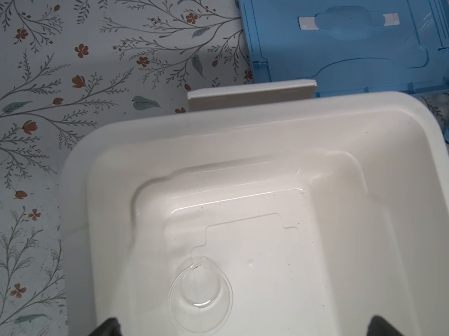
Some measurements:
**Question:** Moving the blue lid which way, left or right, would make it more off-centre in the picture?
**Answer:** right

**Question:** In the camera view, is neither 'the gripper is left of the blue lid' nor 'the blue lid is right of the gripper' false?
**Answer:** yes

